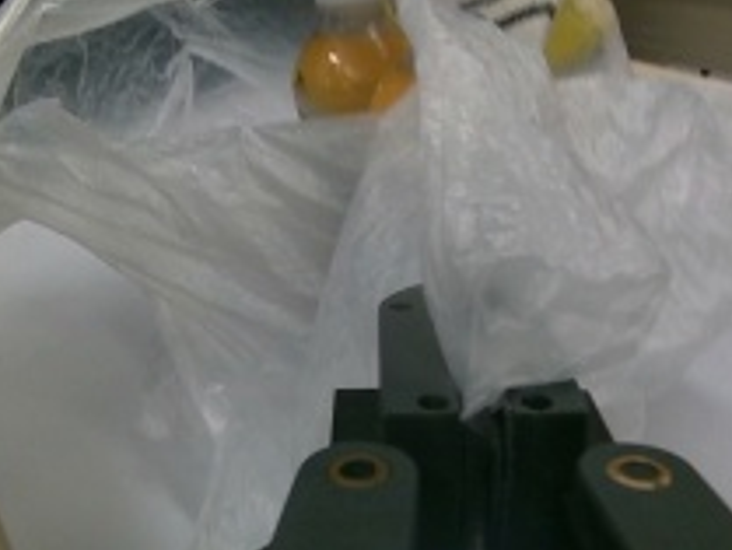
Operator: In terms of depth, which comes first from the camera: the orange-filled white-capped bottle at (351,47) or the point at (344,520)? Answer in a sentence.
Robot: The point at (344,520) sits closer.
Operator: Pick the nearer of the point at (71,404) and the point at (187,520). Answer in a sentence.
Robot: The point at (187,520) is nearer.
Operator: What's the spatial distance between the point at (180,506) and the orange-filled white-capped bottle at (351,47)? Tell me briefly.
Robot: Around 7.0 in.
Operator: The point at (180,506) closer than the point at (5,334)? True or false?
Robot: true
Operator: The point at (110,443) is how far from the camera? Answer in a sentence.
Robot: The point at (110,443) sits about 12.7 in away.
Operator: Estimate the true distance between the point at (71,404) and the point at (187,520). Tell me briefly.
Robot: Estimated: 4.1 in.
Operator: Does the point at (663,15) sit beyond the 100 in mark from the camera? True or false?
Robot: false
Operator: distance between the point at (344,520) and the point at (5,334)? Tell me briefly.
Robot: About 15.7 in.
